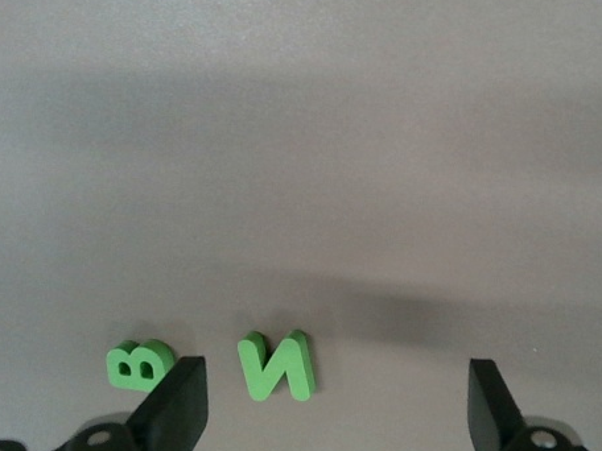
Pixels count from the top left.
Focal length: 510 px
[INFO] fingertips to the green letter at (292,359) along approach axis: 57 millimeters
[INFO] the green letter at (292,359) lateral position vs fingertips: left by 23 millimeters
